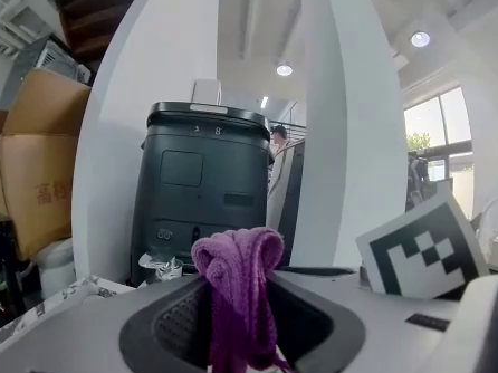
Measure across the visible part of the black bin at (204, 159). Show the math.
Physical span ≈ 50.4 cm
Edge pixels: (138, 191), (266, 204)
Apparent span = √((266 − 138)² + (204 − 191)²) = 129 px
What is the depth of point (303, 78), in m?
4.632
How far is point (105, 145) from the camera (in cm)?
56.9
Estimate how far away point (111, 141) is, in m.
0.599
